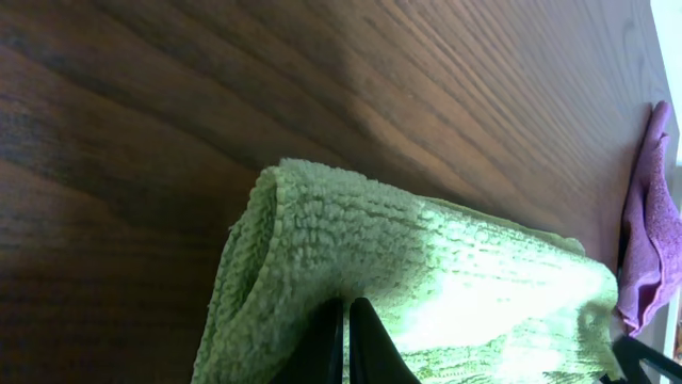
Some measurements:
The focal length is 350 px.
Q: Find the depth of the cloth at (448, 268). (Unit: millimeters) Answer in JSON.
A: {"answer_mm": 129}
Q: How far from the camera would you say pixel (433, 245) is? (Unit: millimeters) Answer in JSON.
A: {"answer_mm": 121}
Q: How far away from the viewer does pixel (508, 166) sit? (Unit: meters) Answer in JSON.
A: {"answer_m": 0.193}
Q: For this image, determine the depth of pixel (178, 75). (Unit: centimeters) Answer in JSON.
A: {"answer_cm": 7.8}
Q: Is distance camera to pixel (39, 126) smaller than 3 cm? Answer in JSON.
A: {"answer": false}
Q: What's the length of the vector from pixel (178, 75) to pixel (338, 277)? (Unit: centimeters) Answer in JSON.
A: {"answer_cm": 6.3}
